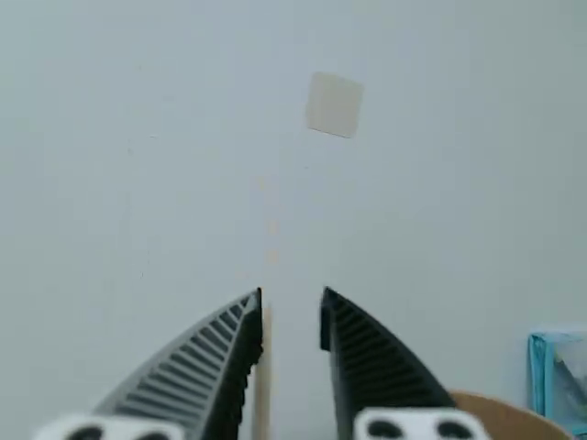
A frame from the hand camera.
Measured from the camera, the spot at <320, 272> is 40.4 centimeters away.
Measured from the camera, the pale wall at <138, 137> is 33.7 centimeters away.
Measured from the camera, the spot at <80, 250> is 33.8 centimeters away.
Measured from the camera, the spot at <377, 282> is 42.3 centimeters away.
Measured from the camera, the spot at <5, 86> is 30.2 centimeters away.
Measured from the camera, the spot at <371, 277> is 42.0 centimeters away.
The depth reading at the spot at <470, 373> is 47.0 centimeters.
